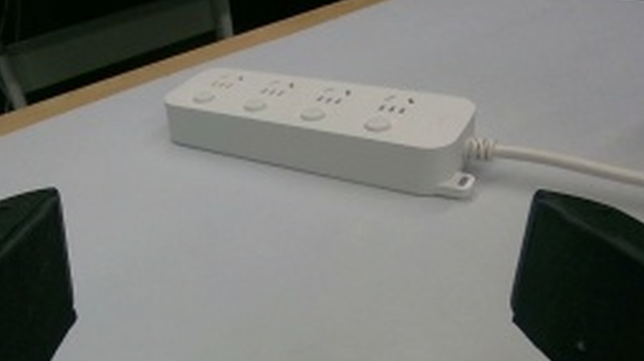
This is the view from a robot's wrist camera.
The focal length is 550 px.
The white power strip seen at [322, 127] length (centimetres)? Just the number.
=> 19.6
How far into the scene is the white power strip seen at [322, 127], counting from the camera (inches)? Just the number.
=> 12.7
